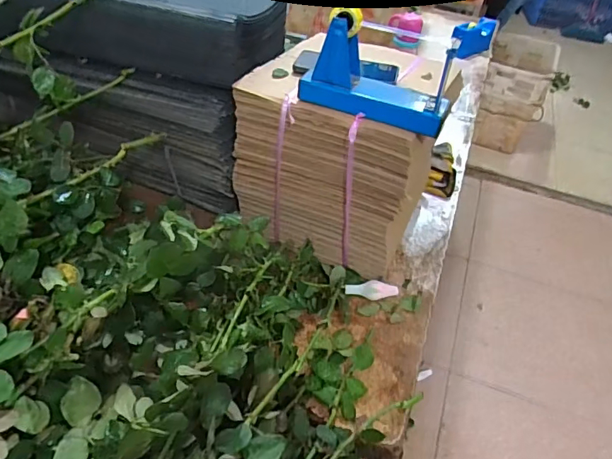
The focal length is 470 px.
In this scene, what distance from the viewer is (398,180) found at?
2.213 ft

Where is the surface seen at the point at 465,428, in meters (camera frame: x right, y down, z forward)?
(0.541, 0.674, 1.619)

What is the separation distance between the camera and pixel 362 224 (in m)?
0.764

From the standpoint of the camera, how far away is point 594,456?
1.614 m

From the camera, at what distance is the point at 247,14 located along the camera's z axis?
0.711 meters

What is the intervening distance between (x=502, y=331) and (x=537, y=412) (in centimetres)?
39.5

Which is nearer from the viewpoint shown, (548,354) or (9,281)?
(9,281)

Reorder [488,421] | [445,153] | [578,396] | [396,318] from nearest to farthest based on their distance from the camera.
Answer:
[396,318], [445,153], [488,421], [578,396]

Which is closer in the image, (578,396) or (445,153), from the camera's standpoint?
(445,153)

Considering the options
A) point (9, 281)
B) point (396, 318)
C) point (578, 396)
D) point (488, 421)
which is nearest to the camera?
point (9, 281)

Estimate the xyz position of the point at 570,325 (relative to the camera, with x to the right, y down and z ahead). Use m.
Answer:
(1.128, 0.407, 2.041)

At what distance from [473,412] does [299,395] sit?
1227 mm

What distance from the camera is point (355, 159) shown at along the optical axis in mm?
684

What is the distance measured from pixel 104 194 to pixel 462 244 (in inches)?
78.19

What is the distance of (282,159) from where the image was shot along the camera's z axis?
2.444 feet

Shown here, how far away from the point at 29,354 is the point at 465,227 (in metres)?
2.247

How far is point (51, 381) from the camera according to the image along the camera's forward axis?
1.842ft

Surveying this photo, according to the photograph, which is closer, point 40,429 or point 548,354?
point 40,429

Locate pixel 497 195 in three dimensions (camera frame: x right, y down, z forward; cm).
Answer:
(102.5, -18.1, 255.6)

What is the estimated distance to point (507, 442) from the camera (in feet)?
5.187

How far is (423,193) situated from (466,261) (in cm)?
132.8

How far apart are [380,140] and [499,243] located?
6.744 feet

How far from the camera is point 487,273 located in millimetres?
2206
